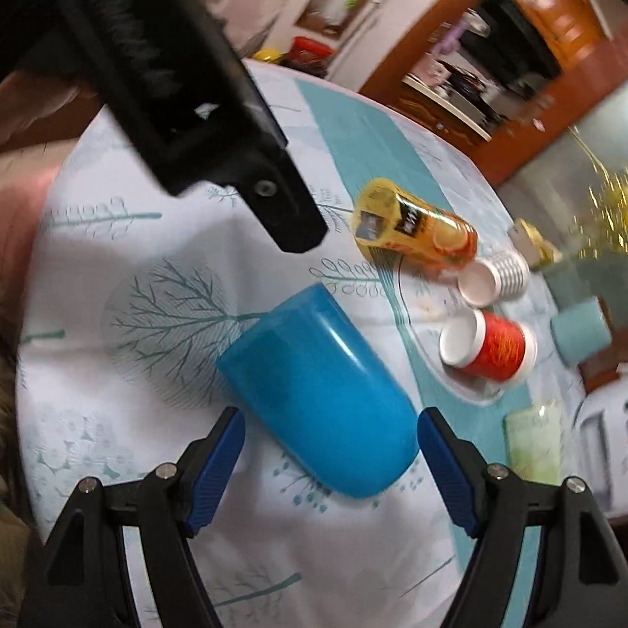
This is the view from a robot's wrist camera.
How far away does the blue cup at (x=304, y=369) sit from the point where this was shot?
~4.9 inches.
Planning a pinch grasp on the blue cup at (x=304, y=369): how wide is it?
~2.4 inches.
